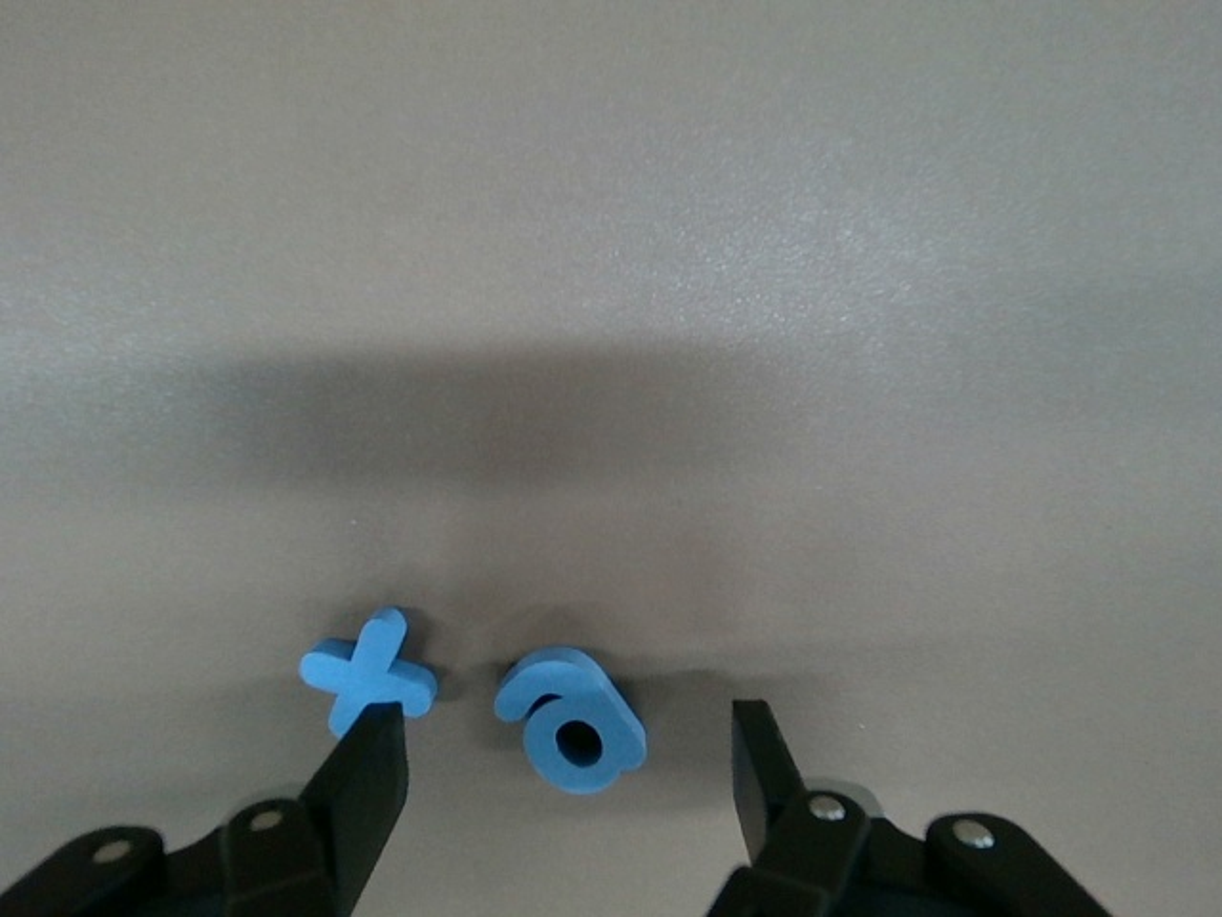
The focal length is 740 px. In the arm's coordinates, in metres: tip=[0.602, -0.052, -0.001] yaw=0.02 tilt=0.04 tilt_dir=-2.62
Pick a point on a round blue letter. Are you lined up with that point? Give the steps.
Round blue letter: pixel (569, 719)
Going straight down, the gripper lands at: (566, 730)
Gap right in the image ~ 0.000 m
Gap up in the image ~ 0.003 m
Image right, in the arm's axes = (cos(yaw), sin(yaw)) = (cos(0.02), sin(0.02)) = (1.000, 0.020)
Image up, in the arm's axes = (-sin(yaw), cos(yaw)) = (-0.020, 1.000)
Move = gap right * image right + gap up * image up = 0.000 * (1.000, 0.020) + 0.003 * (-0.020, 1.000) = (0.000, 0.003) m
New position = tip + move = (0.602, -0.052) + (0.000, 0.003) = (0.602, -0.049) m
Distance to move = sqrt(0.000**2 + 0.003**2) = 0.003 m
Lined up (within 0.02 m)? 0.003 < 0.02, so yes
